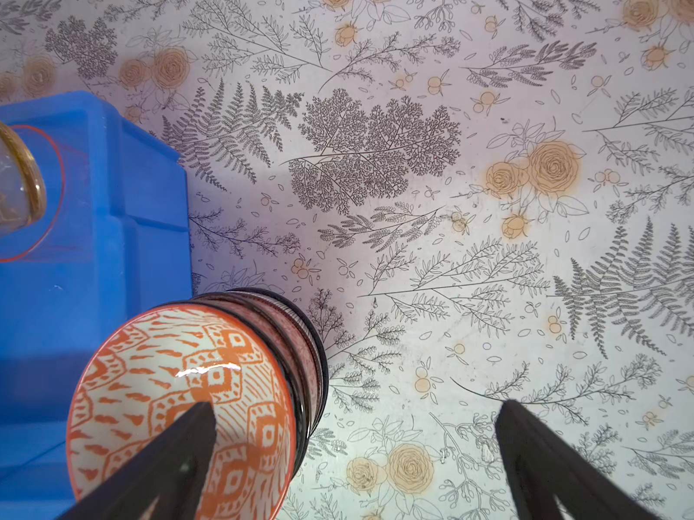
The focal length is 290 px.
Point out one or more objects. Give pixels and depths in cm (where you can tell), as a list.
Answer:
- bright blue plastic bin (143, 234)
- bare floral-printed table cover (440, 234): 25.1 cm
- red-rimmed clear tumbler (52, 203)
- orange-red patterned ceramic bowl (133, 387): 17.7 cm

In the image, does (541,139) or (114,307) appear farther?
(541,139)

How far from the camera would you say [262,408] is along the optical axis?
0.618 feet

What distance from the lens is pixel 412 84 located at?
0.258 m

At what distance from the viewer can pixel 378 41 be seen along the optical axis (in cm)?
26.3

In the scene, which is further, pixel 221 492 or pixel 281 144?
pixel 281 144

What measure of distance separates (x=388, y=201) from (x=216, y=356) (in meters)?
0.174

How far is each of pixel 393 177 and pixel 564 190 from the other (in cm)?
14.3

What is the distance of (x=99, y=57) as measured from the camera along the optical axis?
0.302m

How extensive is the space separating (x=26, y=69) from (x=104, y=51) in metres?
0.090

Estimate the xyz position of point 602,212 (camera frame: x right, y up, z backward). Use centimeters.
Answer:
(21.1, 3.7, -23.4)

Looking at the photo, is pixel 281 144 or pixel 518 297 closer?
pixel 518 297

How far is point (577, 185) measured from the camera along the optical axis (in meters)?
0.237

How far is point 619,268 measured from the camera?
0.758 feet

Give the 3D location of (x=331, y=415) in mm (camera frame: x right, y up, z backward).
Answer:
(-13, -127, -260)

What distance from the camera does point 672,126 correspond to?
0.748 ft

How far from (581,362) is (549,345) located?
0.089 ft

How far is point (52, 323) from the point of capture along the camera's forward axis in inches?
11.50
